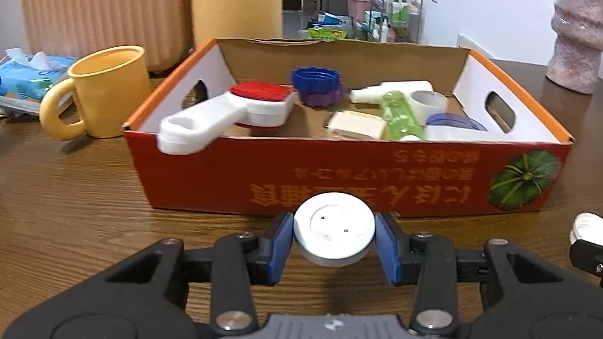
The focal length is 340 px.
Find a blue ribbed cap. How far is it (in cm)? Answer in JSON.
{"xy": [316, 80], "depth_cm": 35.9}
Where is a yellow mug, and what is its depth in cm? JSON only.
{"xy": [103, 94], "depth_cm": 29.0}
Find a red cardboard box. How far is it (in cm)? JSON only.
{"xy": [337, 179], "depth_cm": 21.8}
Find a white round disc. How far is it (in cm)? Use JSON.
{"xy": [335, 230], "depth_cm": 13.0}
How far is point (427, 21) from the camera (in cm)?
187.2
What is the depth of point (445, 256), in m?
0.090
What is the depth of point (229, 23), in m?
0.434
